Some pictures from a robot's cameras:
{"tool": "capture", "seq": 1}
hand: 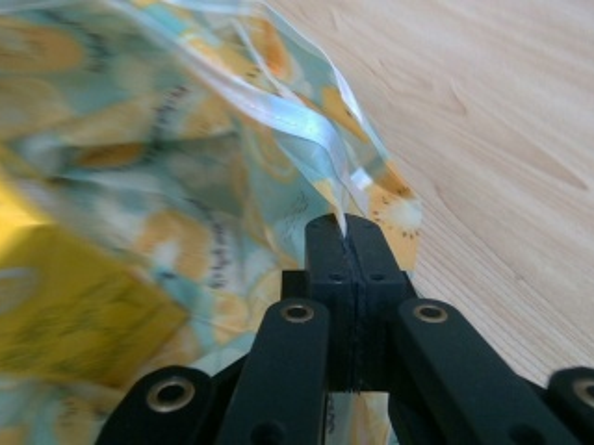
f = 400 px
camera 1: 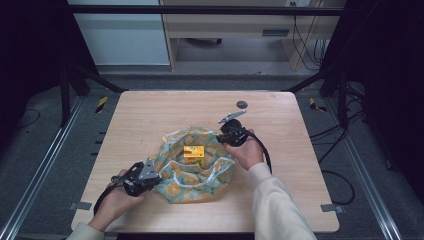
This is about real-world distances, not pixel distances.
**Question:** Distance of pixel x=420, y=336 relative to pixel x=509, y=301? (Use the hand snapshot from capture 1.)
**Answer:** roughly 13.8 cm

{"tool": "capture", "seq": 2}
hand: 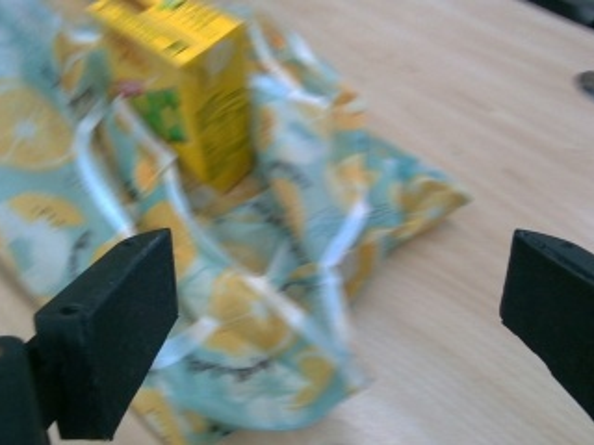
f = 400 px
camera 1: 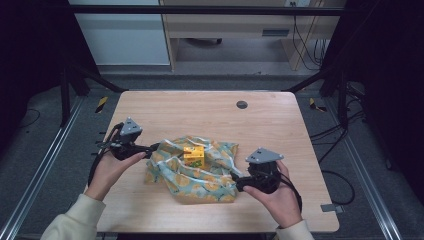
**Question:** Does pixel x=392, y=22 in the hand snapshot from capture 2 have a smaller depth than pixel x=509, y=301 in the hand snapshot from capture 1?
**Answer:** nope

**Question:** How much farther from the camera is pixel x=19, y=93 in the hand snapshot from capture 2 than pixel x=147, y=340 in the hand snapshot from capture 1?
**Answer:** 8.2 cm

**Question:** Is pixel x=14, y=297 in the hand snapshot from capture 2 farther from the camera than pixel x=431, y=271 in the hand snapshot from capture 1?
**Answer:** yep

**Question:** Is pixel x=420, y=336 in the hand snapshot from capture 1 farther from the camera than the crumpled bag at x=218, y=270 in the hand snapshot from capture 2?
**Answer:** nope

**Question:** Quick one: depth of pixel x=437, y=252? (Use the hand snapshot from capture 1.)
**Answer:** roughly 18.9 cm

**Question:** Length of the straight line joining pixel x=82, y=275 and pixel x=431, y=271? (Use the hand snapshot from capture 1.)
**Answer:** roughly 14.3 cm

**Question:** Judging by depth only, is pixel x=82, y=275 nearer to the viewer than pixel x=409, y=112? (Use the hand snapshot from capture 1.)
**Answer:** yep

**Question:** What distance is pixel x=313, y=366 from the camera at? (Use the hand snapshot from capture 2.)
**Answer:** roughly 17.3 cm

